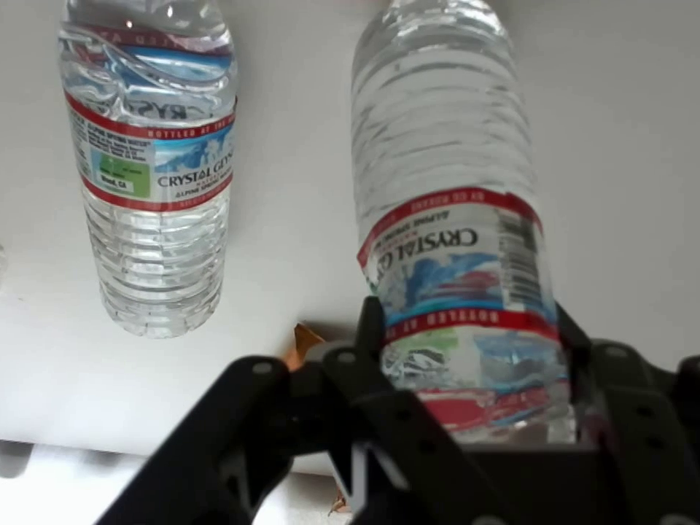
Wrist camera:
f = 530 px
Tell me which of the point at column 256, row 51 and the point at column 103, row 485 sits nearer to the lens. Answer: point at column 256, row 51
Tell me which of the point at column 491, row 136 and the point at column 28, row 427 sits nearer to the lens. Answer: point at column 491, row 136
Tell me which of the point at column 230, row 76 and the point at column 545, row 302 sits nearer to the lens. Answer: point at column 545, row 302
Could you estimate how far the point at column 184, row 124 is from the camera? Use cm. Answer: 19.0
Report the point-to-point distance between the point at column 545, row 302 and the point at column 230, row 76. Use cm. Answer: 14.1
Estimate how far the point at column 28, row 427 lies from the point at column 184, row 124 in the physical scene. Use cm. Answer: 46.5
